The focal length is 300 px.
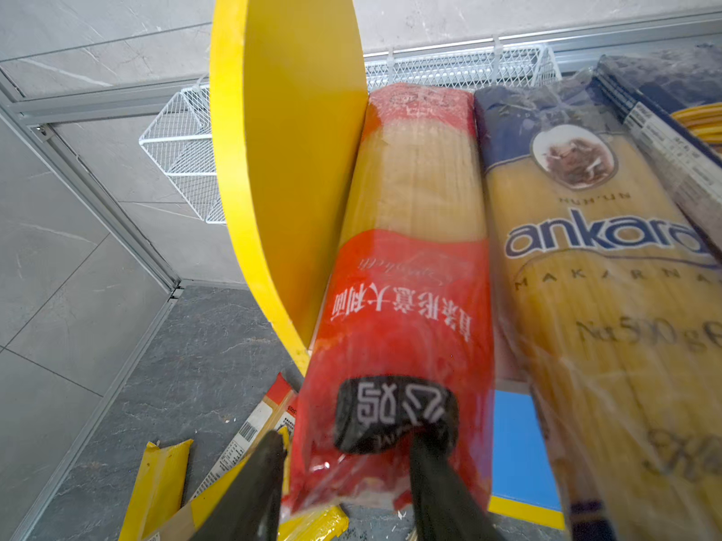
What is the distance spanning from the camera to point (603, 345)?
106 millimetres

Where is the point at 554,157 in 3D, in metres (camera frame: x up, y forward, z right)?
(0.057, 0.168, 0.104)

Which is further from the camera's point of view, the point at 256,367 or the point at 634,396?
the point at 256,367

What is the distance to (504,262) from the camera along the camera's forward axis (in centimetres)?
14.4

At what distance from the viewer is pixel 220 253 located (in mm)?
687

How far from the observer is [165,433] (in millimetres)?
542

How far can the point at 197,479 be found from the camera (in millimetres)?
490

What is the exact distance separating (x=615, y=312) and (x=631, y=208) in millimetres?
56

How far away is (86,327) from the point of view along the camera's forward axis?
24.26 inches

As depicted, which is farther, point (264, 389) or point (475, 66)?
point (264, 389)

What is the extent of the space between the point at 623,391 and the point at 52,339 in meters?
0.824

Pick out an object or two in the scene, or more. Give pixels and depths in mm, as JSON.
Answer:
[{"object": "yellow side panel", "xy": [299, 140], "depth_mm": 122}, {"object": "shelved red pack", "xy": [412, 211], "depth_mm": 134}, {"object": "ankara bag", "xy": [590, 281], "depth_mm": 120}]

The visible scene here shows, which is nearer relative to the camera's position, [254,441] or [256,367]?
[254,441]

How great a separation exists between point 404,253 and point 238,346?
0.605m

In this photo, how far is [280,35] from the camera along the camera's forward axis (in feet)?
0.350

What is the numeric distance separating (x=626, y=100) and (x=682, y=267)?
0.439 feet

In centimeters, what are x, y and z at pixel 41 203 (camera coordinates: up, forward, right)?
(11.6, 53.1, -58.7)

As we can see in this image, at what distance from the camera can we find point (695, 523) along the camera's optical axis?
7.7cm
